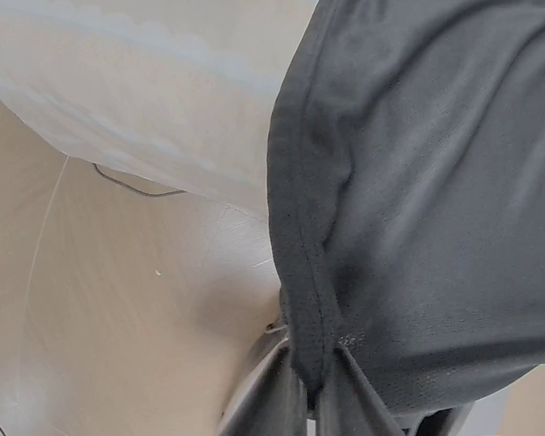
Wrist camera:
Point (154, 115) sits 16.5 centimeters from the camera.
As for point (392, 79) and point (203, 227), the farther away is point (203, 227).
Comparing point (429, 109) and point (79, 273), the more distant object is point (79, 273).
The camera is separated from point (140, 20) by 14.5 centimeters.
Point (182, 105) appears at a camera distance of 15.8 centimeters.
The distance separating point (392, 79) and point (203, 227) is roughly 51.6 centimeters.
